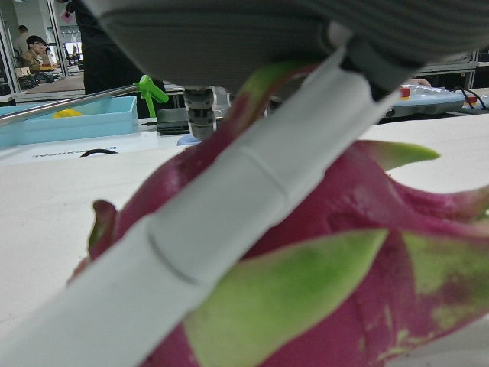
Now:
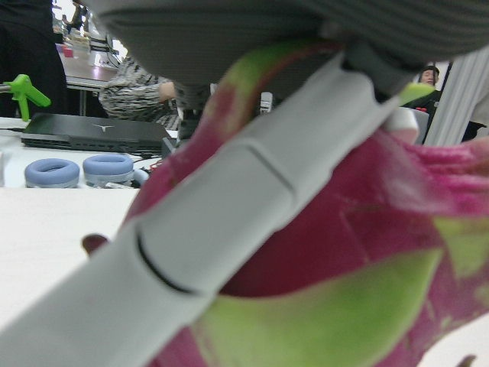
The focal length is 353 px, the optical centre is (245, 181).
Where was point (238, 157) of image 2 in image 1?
moved
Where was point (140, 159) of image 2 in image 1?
hidden
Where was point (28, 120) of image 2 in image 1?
[155, 115]
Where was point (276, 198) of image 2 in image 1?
moved
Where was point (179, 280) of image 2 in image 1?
moved
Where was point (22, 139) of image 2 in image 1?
[158, 129]
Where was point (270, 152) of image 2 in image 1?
moved
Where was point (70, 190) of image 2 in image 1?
hidden
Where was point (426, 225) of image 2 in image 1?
moved
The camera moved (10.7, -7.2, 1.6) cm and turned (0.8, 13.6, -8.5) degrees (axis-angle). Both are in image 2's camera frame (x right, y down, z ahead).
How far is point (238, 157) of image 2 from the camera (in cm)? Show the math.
In image 1: it moved, so can't triangulate
Depth ~ 6.6 cm
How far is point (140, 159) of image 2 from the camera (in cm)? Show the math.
In image 1: hidden, so can't triangulate
Depth ~ 87.1 cm
